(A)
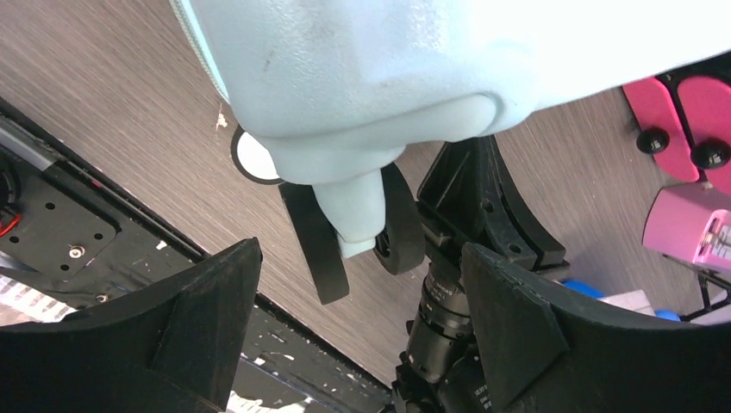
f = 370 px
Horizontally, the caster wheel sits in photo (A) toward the right.
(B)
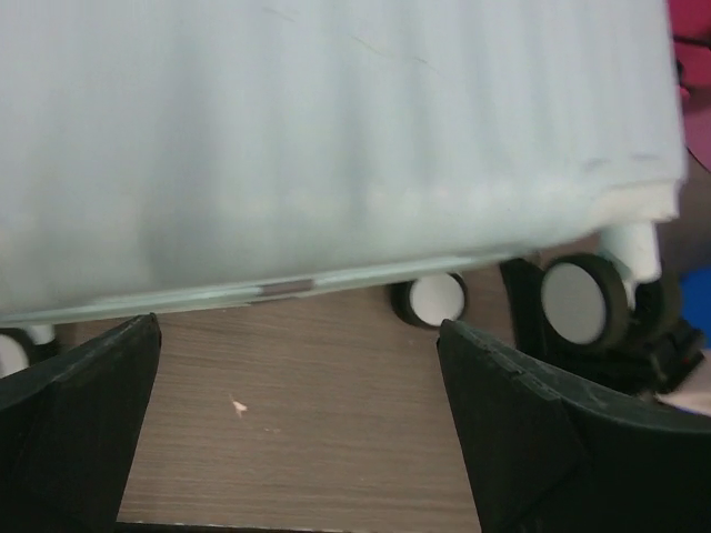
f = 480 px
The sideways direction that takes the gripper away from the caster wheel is left.
